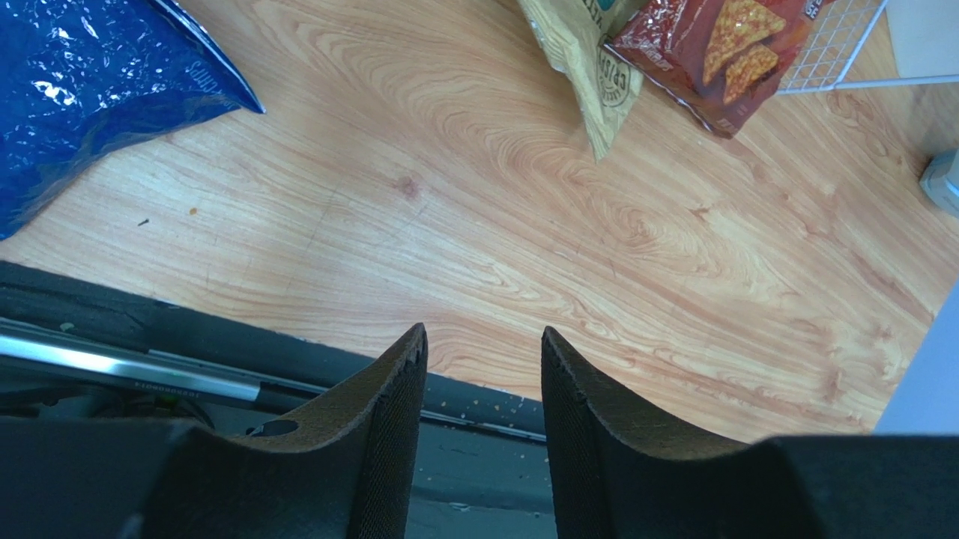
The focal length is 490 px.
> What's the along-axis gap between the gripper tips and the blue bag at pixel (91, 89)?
approx. 8.7 centimetres
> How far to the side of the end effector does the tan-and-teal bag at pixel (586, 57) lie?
5.7 centimetres to the right
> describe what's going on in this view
a dark two-fingered gripper is open over a light wood-grain surface with nothing between its fingers. there's a shiny blue bag at the top left, and a tan bag and a red chip bag near a white wire rack at the top right. a dark edge with a metal rail runs along the lower left.
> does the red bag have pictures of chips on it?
yes, there are triangular chips printed on the front of the red bag.
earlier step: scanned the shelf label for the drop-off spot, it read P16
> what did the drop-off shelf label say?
it said P16
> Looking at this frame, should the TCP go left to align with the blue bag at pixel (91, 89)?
yes
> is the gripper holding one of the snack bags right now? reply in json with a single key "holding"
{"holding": false}
